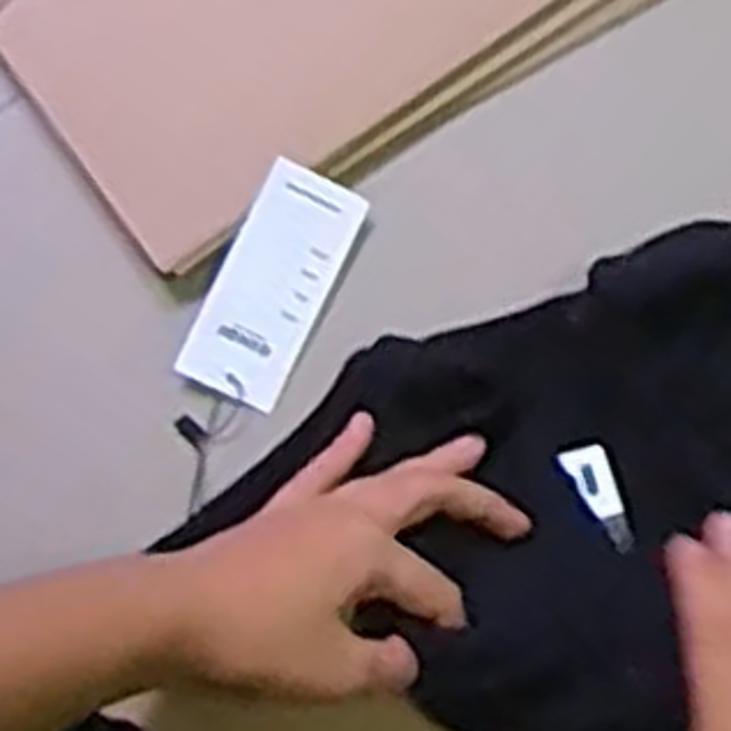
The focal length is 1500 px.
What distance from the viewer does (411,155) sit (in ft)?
1.893

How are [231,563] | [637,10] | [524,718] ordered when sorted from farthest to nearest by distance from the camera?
[637,10] → [524,718] → [231,563]

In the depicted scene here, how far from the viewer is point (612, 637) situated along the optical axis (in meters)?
0.531

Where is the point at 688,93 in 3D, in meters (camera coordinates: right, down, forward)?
(0.126, -0.106, 0.580)

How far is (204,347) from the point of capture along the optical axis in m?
0.553

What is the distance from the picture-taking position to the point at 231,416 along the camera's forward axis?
0.555 metres

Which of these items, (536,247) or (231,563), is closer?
(231,563)

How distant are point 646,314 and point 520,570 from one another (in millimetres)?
103

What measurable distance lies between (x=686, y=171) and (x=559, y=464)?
12.3 cm

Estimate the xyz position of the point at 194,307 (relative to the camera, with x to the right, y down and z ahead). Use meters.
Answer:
(-0.064, -0.022, 0.559)

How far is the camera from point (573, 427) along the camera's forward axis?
55.2 cm

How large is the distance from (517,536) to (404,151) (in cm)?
15.3

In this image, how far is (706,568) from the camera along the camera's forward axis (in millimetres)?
478

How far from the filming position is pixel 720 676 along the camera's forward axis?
45.4 cm

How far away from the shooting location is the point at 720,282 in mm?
552

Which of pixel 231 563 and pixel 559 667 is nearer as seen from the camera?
pixel 231 563

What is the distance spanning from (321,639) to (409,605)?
0.041 metres

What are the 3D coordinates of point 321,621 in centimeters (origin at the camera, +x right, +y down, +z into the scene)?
(-1.3, 7.8, 47.0)

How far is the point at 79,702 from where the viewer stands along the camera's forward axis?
434mm

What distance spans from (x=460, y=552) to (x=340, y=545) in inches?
2.40

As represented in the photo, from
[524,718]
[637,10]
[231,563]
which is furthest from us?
[637,10]

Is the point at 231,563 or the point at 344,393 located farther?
the point at 344,393

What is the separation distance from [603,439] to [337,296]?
111 millimetres
